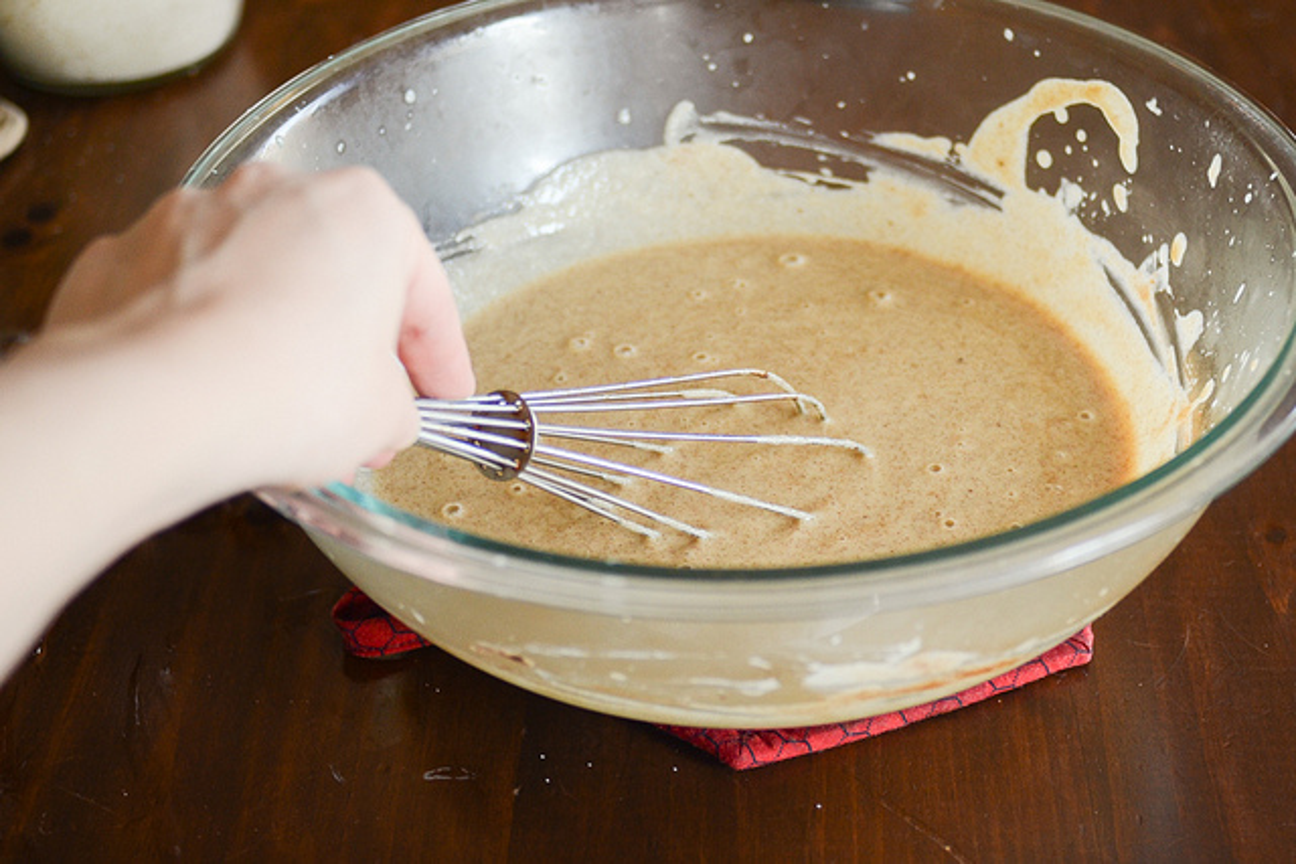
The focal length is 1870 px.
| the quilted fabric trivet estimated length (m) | 0.21 |
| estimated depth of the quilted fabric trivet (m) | 0.51 |
